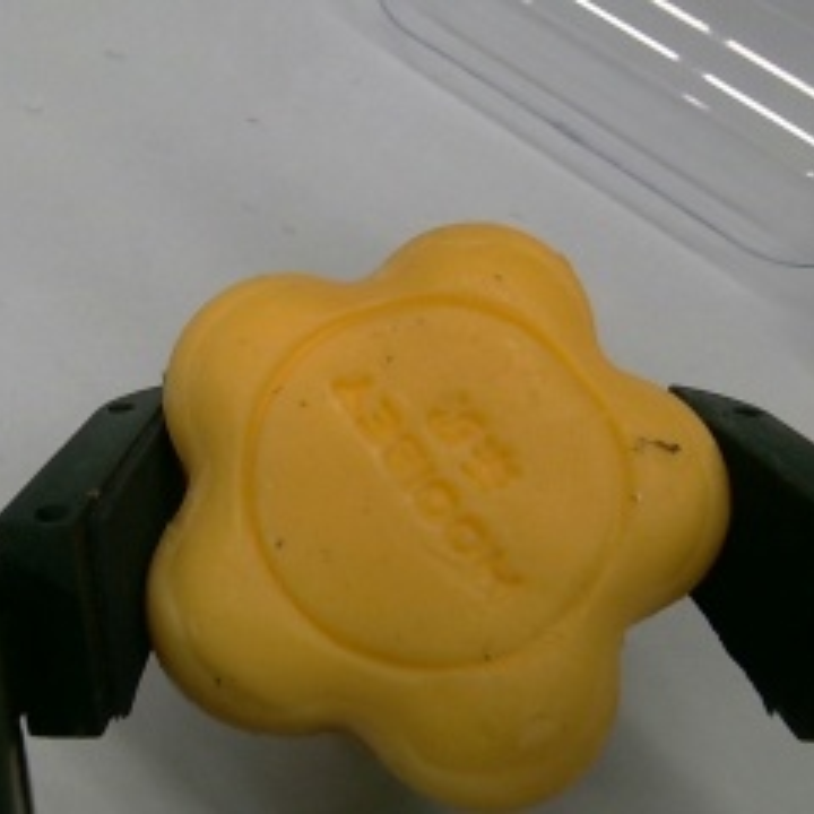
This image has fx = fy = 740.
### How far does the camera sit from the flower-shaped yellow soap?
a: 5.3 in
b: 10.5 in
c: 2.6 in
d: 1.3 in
c

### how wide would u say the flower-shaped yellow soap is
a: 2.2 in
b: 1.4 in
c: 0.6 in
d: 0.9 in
a

